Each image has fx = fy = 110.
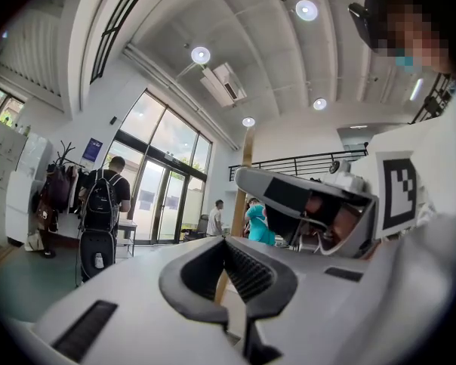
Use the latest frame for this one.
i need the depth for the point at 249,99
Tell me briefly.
4.47 m from the camera.
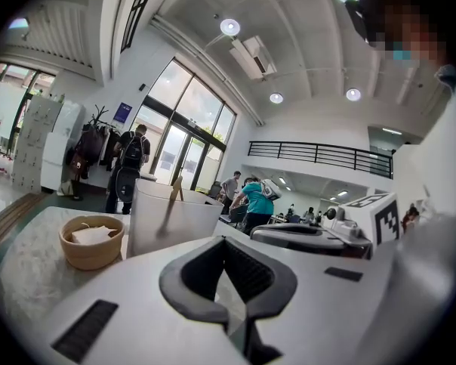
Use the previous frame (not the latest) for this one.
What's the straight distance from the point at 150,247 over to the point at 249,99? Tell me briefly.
About 6.68 m apart.
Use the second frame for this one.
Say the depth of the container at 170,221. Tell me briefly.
About 0.34 m.
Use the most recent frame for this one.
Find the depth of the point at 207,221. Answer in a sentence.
Its depth is about 0.46 m.
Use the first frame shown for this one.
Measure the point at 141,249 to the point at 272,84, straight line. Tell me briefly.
Around 7.23 m, point to point.
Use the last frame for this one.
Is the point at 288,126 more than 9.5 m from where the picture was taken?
No
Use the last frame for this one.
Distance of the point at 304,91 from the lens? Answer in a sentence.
The camera is 3.79 m from the point at 304,91.
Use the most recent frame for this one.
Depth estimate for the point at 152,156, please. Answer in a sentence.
It's roughly 2.90 m from the lens.
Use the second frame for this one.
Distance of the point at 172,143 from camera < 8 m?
Yes
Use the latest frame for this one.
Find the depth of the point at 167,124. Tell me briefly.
About 2.98 m from the camera.
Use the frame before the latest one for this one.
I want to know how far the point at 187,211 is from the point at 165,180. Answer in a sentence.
My estimate is 1.41 m.
